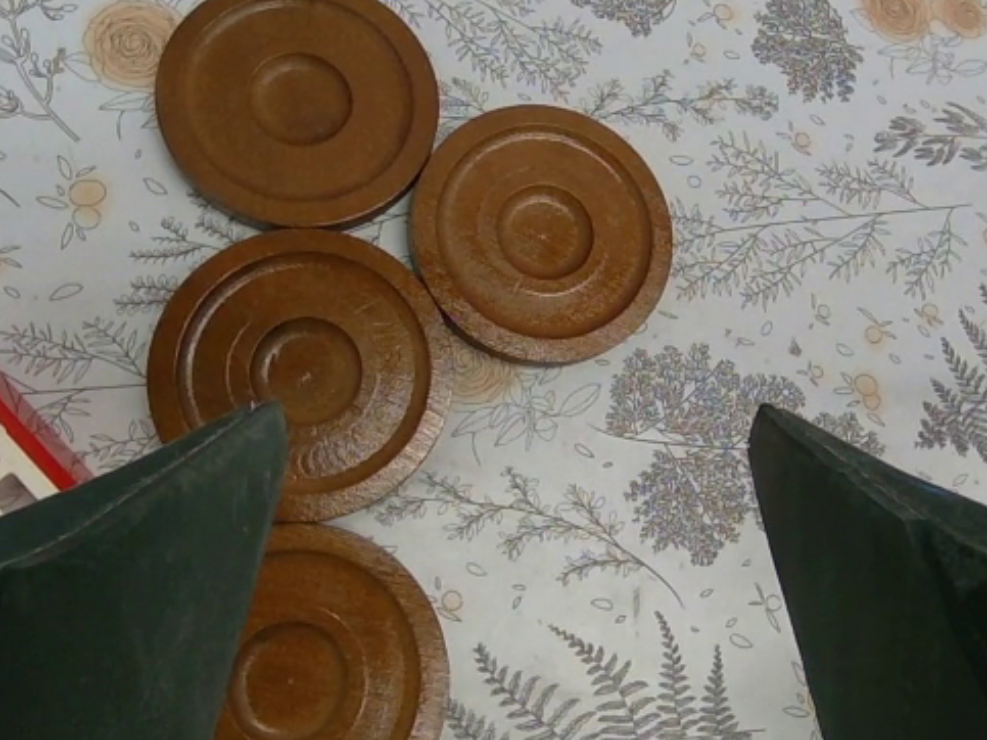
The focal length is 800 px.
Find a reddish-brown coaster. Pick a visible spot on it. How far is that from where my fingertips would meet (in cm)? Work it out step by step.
Where the fingertips would meet: at (518, 425), depth ≈ 14.9 cm
Reddish-brown coaster: at (293, 84), depth ≈ 32.1 cm
Ahead = object depth − fingertip depth = 32.1 − 14.9 = 17.2 cm
Right of the fingertips ≈ -9.2 cm
Down from the fingertips ≈ -11.6 cm
Total distance = √(ahead² + right² + down²) = √(17.2² + (-9.2)² + (-11.6)²) = 22.7 cm
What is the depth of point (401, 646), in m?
0.284
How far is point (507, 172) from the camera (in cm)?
32.9
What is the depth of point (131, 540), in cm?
9.3
